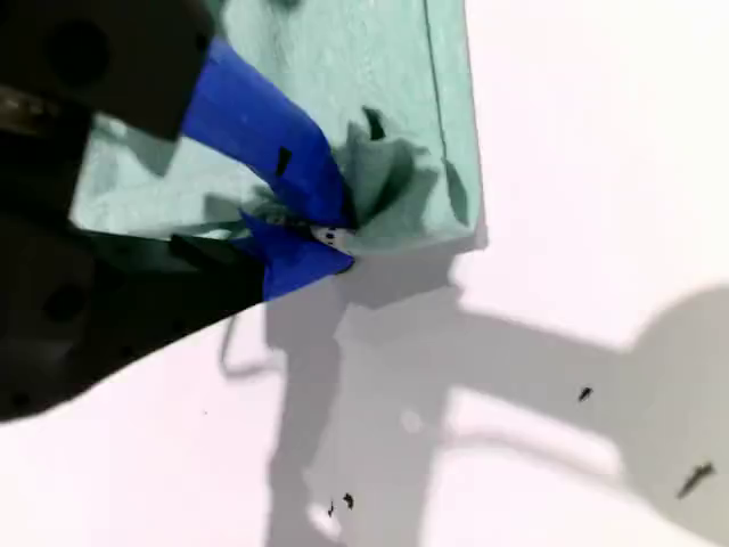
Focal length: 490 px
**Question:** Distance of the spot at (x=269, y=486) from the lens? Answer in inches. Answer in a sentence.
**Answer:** In this image, the depth of the spot at (x=269, y=486) is roughly 5.4 inches.

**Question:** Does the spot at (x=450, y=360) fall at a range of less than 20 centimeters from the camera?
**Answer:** yes

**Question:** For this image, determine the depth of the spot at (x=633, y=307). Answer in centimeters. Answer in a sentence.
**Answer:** The spot at (x=633, y=307) has a depth from the camera of 7.6 centimeters.

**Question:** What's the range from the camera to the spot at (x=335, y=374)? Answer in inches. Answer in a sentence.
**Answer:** The camera is separated from the spot at (x=335, y=374) by 4.5 inches.

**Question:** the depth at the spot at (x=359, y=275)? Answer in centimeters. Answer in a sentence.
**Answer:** From the lens, the spot at (x=359, y=275) is about 10.5 centimeters away.

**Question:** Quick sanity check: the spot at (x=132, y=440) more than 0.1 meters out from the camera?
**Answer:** yes

